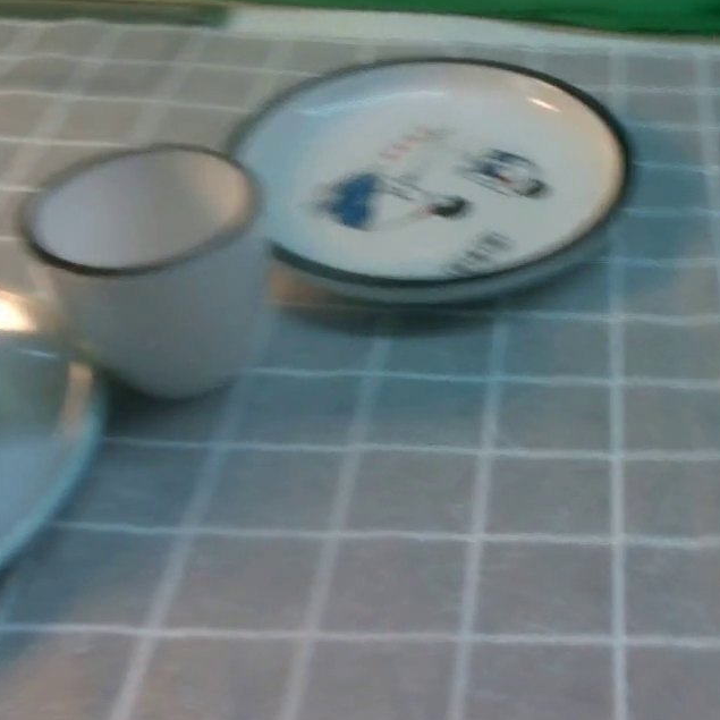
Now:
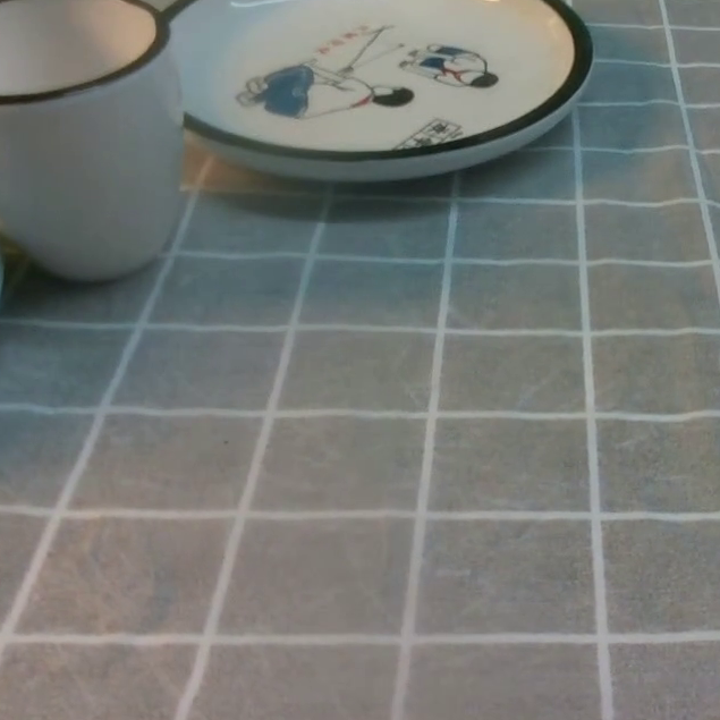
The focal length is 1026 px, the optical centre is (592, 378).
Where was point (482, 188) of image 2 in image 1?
[529, 301]
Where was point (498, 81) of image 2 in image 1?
[548, 191]
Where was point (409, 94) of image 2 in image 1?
[466, 204]
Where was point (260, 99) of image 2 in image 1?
[329, 208]
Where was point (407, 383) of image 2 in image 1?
[455, 505]
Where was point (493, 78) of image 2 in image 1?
[544, 188]
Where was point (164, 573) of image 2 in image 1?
[245, 688]
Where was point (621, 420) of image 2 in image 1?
[645, 545]
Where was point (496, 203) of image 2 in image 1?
[538, 319]
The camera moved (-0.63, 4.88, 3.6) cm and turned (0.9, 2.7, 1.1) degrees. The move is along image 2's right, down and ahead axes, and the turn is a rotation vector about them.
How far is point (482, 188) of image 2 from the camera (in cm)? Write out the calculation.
In image 1: (529, 301)
Lens distortion: small
Corrected for the turn = (529, 301) rotated by (-0.9, -2.7, -1.1) degrees = (479, 319)
Shift in y = 319 - 188 = 131 px
Pixels from centre = 319 - 378 = -59 px
Depth = (focal length * move down - pixels from centre * move ahead) / shift = (1026 * 4.88 - (-59) * 3.6) / 131 = (5006.88 - (-212.4)) / 131 = 5219.28 / 131 = 39.8 cm
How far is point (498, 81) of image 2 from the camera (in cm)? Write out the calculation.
In image 1: (548, 191)
Lens distortion: small
Corrected for the turn = (548, 191) rotated by (-0.9, -2.7, -1.1) degrees = (496, 208)
Shift in y = 208 - 81 = 127 px
Pixels from centre = 208 - 378 = -170 px
Depth = (focal length * move down - pixels from centre * move ahead) / shift = (1026 * 4.88 - (-170) * 3.6) / 127 = (5006.88 - (-612)) / 127 = 5618.88 / 127 = 44.2 cm
